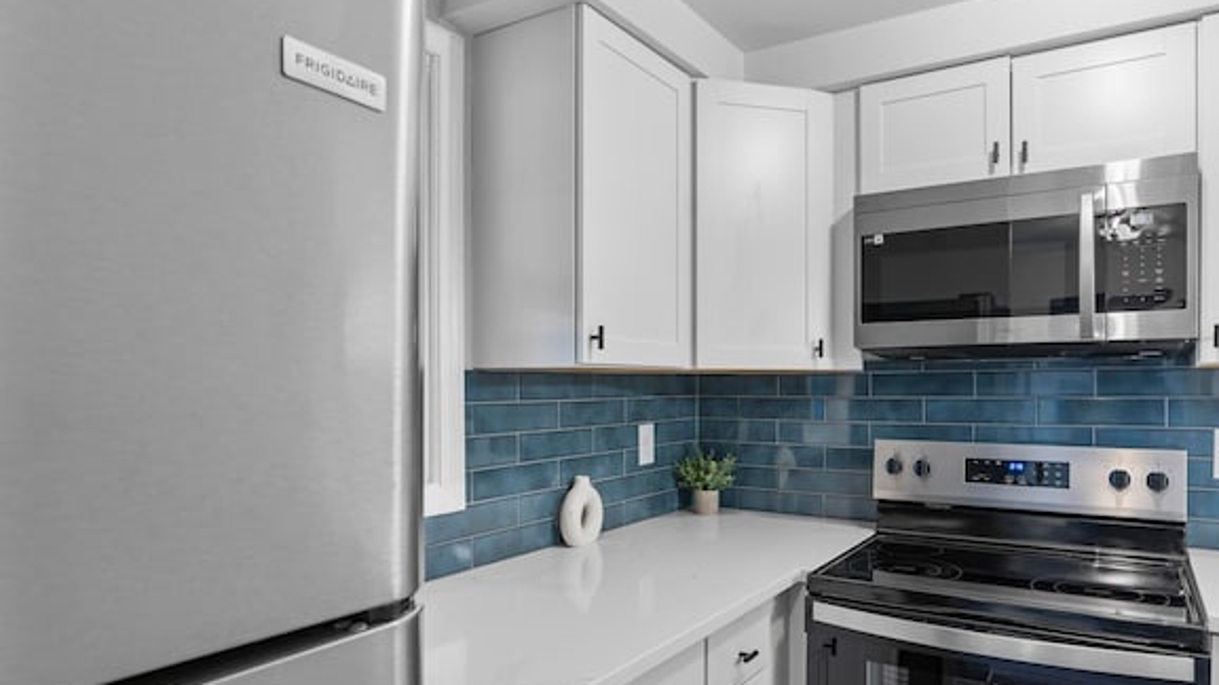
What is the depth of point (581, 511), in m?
2.154
